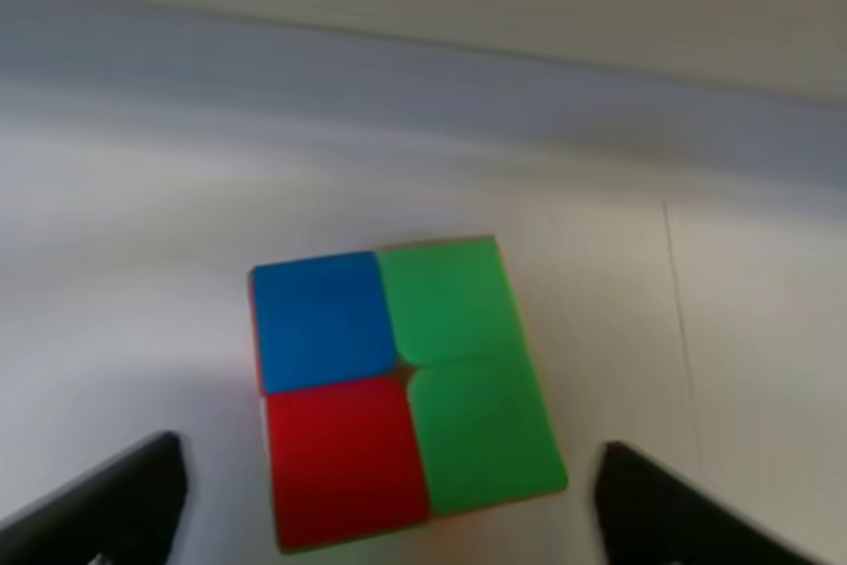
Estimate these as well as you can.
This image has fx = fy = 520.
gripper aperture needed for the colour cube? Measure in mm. 52
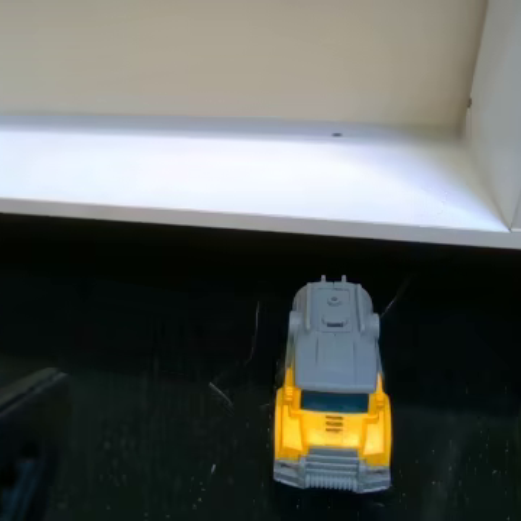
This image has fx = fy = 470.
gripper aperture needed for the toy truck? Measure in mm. 52
